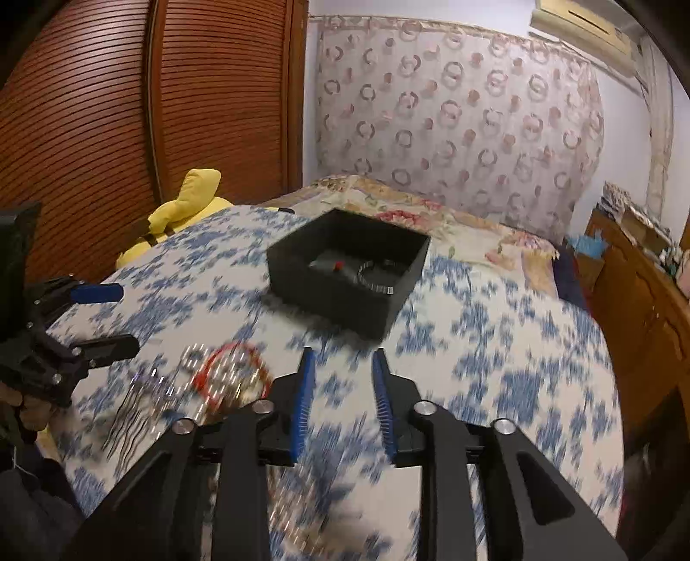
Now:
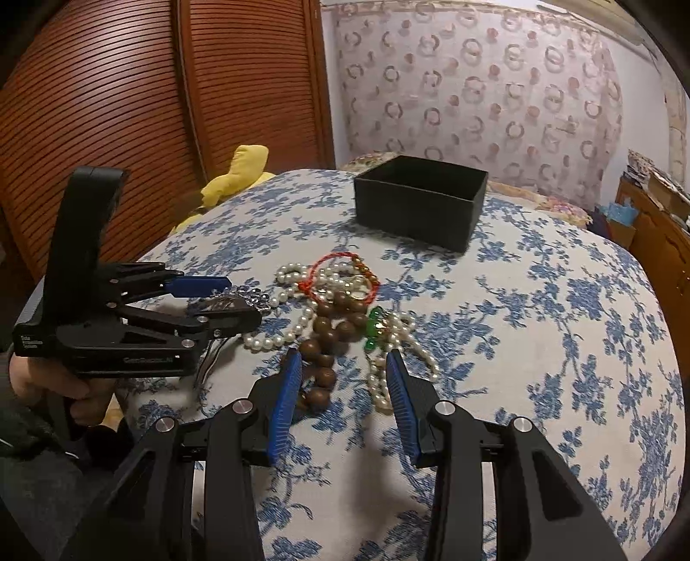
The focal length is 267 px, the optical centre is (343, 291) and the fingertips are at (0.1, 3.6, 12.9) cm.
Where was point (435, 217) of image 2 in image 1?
[348, 304]
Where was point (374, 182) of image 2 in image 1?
[285, 262]
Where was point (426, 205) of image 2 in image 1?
[339, 293]
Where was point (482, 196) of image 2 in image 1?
[421, 261]
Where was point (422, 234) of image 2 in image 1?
[336, 317]
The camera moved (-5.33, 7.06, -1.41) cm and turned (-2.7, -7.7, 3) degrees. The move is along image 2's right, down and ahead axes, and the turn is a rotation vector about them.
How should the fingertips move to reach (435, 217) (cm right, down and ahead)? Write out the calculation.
Same point in image 1: (348, 304)
Lens distortion: too large to triangulate
Depth by eye: about 24.0 cm
Right of the camera: about 8.9 cm
Down from the camera: about -7.1 cm
From the fingertips = (right, down, depth) - fingertips = (8.9, -7.1, 24.0) - (0.1, 3.6, 12.9) = (8.8, -10.7, 11.1) cm
Would closing now pinch that exact spot? no
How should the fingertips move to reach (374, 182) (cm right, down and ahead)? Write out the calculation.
Same point in image 1: (285, 262)
Lens distortion: too large to triangulate
Depth by eye: about 25.3 cm
Right of the camera: about 3.1 cm
Down from the camera: about -11.0 cm
From the fingertips = (right, down, depth) - fingertips = (3.1, -11.0, 25.3) - (0.1, 3.6, 12.9) = (3.0, -14.6, 12.4) cm
Would closing now pinch that exact spot? no
